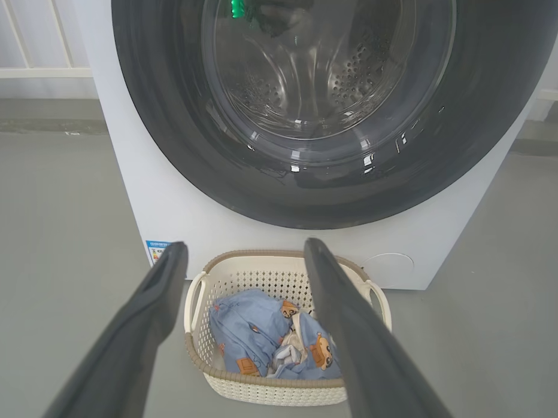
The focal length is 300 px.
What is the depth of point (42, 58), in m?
1.18
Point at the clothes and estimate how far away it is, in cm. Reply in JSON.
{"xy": [243, 340], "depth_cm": 46.9}
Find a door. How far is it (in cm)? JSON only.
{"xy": [170, 137], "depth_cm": 39.3}
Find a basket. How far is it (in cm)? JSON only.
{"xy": [224, 376], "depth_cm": 36.6}
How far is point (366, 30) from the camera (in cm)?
37.5
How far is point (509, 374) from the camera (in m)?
0.49
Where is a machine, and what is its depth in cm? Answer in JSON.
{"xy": [170, 203], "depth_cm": 49.9}
